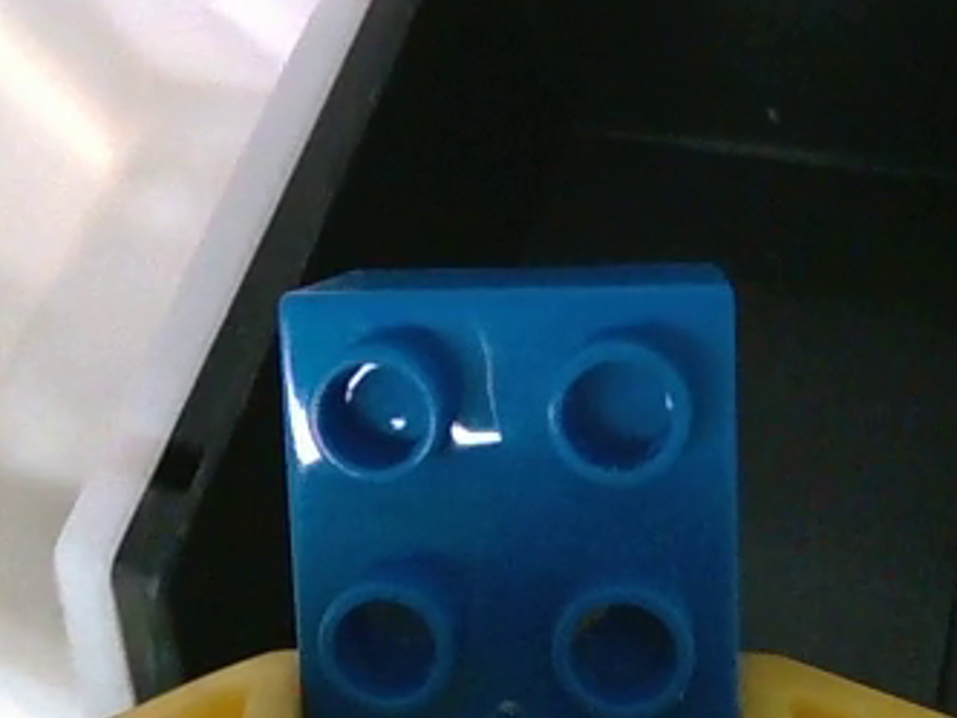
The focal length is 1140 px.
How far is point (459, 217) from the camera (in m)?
0.214
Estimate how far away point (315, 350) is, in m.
0.079
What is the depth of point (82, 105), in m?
0.285
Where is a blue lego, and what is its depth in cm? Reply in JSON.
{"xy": [511, 630], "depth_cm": 7.8}
